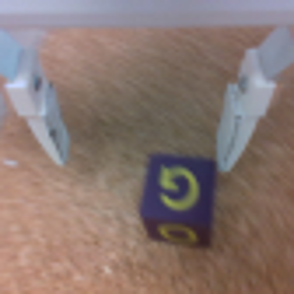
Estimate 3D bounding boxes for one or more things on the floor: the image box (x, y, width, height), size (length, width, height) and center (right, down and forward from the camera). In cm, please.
1. purple cube: [140, 154, 77, 91]; [3.6, 3.4, 3.7]; [1.8, 2.9, 19.2] cm

